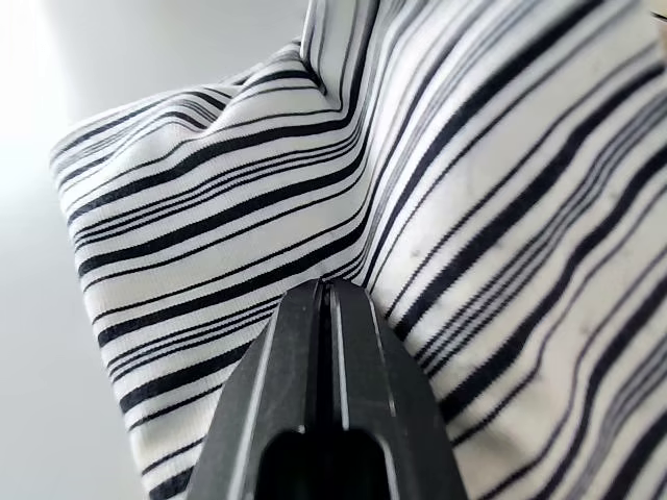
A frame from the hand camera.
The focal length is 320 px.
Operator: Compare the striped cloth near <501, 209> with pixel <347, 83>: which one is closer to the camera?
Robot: The striped cloth near <501, 209>.
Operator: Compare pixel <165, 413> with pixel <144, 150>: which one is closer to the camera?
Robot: Pixel <165, 413>.
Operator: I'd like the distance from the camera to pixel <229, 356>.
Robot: 0.094 m.
